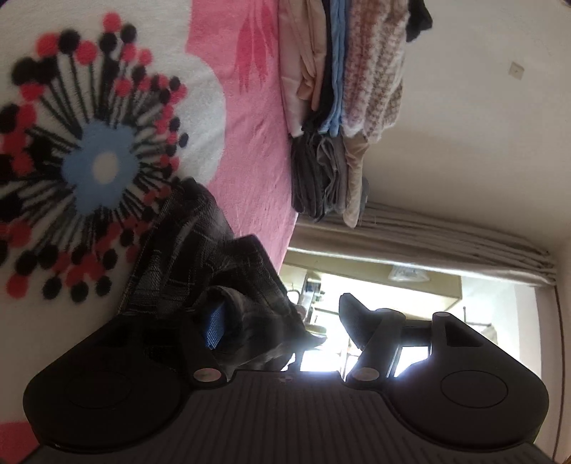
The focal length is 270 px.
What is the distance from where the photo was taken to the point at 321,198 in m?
0.490

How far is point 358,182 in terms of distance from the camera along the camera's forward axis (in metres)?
0.459

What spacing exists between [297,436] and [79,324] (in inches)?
4.15

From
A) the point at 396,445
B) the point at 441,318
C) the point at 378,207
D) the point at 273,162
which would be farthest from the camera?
the point at 378,207

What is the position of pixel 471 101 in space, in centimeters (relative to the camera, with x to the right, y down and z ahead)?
(91.5, -66.5, 95.9)

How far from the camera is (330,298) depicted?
2.052 metres

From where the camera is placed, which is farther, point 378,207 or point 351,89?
point 378,207

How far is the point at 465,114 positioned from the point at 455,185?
0.459m

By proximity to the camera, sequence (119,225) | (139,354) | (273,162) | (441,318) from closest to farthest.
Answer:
(139,354)
(441,318)
(119,225)
(273,162)

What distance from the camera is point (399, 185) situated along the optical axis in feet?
4.895

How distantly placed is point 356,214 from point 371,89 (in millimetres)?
284

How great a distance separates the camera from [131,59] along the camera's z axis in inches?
3.27

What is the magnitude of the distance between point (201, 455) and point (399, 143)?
150.4cm

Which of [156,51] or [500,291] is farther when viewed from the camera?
[500,291]

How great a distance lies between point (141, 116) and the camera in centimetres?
10.5

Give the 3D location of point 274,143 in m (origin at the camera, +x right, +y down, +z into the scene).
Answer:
(-0.014, -0.122, 0.337)

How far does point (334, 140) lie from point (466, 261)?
141.4 cm

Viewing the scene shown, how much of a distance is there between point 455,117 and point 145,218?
144.5 cm

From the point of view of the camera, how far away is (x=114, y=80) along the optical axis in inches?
3.14

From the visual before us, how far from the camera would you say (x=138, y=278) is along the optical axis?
12.6 cm

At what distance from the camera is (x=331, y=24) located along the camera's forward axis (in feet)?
0.735

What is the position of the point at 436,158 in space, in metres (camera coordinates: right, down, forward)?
(0.833, -0.431, 1.272)
